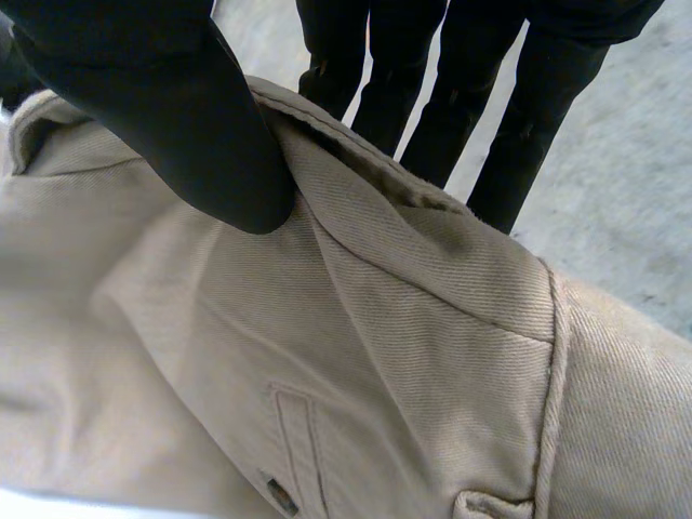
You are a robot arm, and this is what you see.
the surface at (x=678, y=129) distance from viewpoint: 551 mm
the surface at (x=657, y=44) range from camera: 541 mm
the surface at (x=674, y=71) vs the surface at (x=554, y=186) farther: the surface at (x=554, y=186)
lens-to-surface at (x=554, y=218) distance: 666 mm
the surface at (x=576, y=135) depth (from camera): 620 mm
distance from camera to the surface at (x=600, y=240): 637 mm
